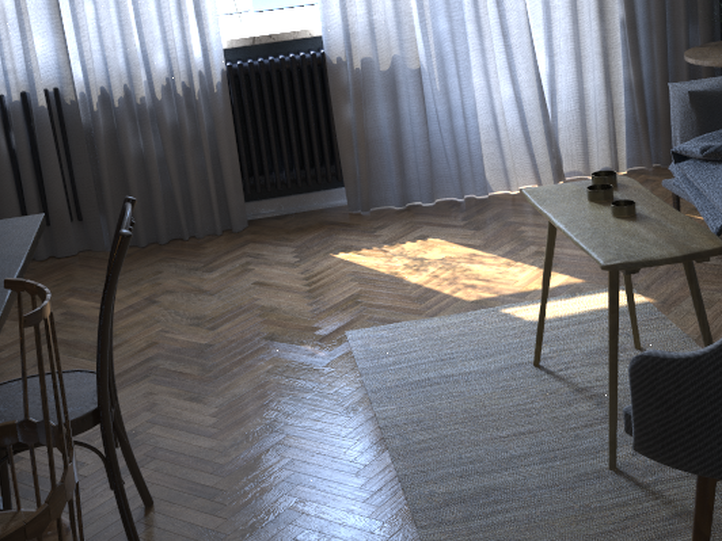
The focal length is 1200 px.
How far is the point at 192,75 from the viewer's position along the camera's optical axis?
511 centimetres

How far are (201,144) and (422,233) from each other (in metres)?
1.05

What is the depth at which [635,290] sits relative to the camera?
161 inches

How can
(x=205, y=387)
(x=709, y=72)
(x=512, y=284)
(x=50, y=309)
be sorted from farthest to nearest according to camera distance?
1. (x=709, y=72)
2. (x=512, y=284)
3. (x=205, y=387)
4. (x=50, y=309)

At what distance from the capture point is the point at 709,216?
3.93 metres

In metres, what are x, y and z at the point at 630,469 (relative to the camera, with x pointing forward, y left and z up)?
(2.96, -0.66, -0.49)

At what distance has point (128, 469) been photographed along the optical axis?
330cm

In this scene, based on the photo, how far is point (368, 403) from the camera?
3516 mm

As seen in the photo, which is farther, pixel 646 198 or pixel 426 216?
pixel 426 216

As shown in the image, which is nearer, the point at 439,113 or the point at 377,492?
the point at 377,492

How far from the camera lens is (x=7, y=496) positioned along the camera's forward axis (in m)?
2.99

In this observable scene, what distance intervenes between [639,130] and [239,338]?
2.35 meters

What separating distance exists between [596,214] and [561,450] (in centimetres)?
62

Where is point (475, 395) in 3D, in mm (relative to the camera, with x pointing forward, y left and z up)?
(3468, -329, -356)

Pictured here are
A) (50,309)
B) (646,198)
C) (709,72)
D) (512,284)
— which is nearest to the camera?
(50,309)

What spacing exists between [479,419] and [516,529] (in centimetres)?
58

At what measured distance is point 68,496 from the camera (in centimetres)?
207

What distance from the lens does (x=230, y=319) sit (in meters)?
4.32

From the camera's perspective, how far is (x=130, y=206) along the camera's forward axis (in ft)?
8.91

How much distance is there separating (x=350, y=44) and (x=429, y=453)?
2.48m

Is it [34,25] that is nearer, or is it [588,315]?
[588,315]

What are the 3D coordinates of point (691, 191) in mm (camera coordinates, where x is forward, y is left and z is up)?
(4103, -1135, 270)

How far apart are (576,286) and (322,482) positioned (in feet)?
4.84
